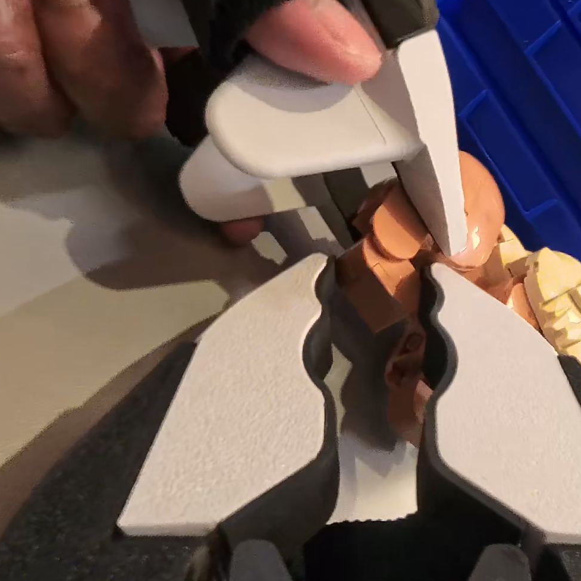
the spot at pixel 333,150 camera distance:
0.113 metres
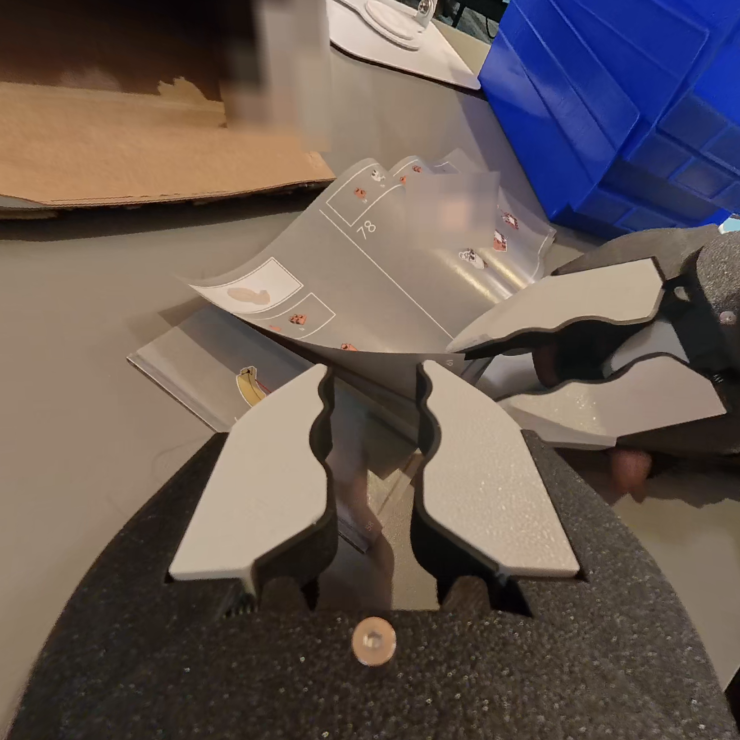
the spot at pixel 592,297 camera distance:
0.149 metres
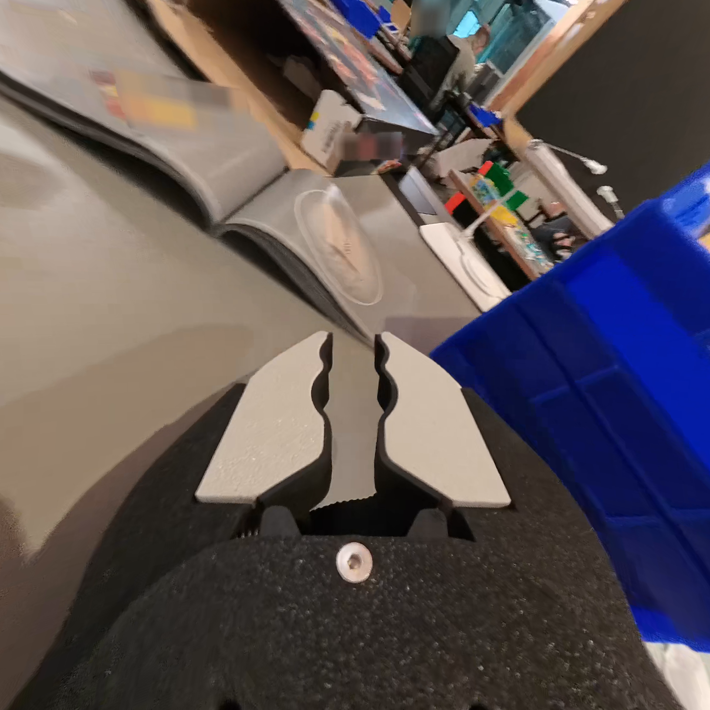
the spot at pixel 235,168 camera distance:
0.217 metres
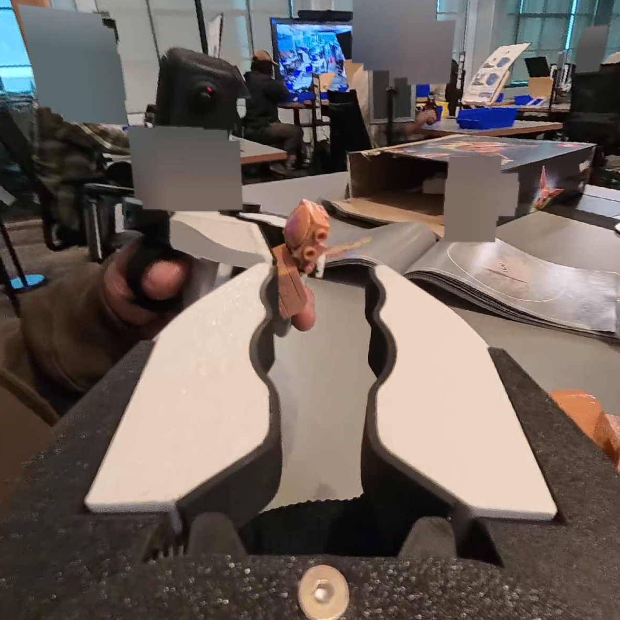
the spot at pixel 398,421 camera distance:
0.077 metres
